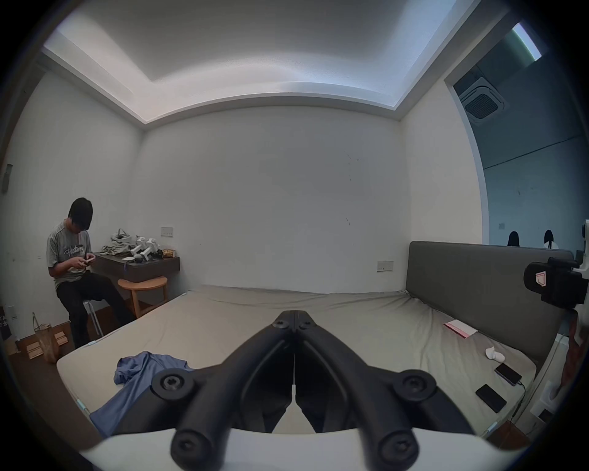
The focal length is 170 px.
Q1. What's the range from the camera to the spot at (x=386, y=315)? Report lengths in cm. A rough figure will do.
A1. The depth is 99 cm.

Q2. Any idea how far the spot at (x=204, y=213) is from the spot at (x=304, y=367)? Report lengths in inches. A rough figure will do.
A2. Approximately 66 in.

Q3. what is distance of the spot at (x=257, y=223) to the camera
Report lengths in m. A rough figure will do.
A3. Around 1.48 m.

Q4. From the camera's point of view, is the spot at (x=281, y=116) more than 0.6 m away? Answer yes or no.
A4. Yes

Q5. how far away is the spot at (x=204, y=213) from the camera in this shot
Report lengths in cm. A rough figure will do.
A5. Its depth is about 149 cm.

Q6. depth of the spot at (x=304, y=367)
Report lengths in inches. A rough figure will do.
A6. I'd say 3 in.

